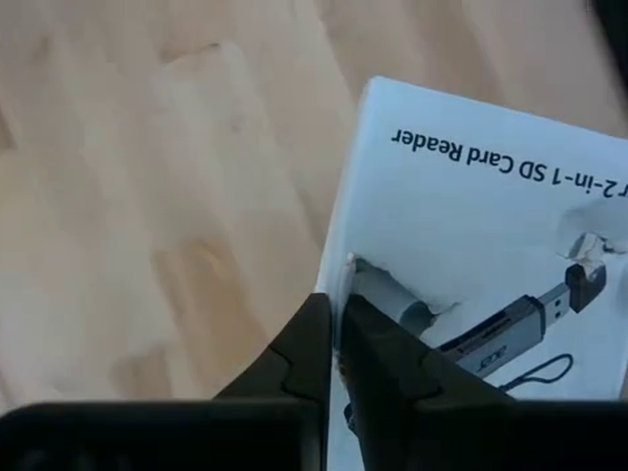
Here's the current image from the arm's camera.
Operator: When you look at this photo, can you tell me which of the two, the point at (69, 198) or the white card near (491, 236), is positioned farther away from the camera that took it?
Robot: the point at (69, 198)
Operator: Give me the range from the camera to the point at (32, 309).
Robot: 217 mm
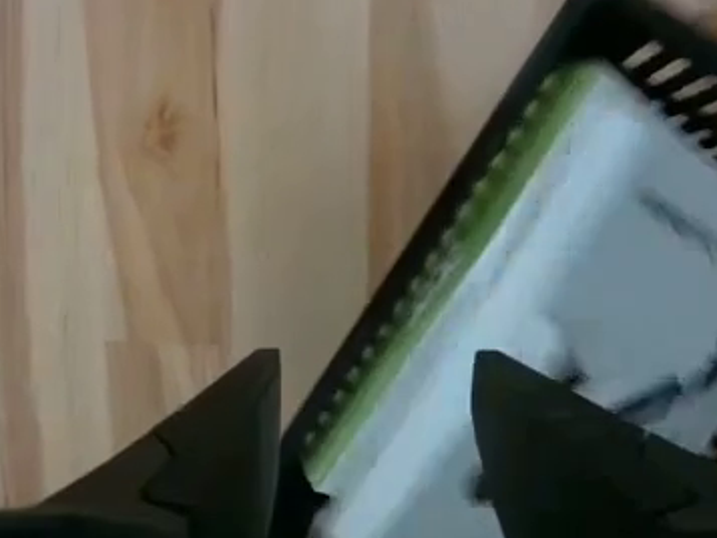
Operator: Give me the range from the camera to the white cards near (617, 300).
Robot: 184 mm
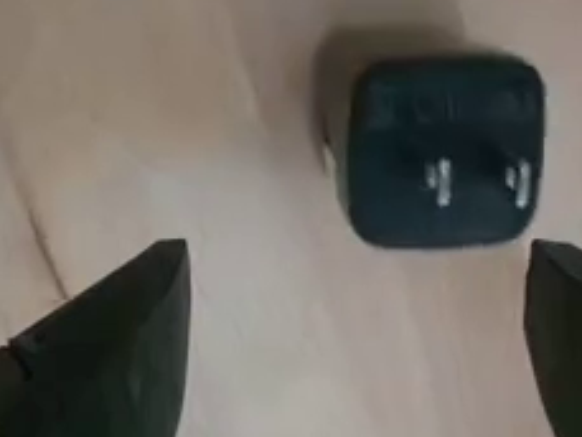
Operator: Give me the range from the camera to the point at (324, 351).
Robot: 183 mm
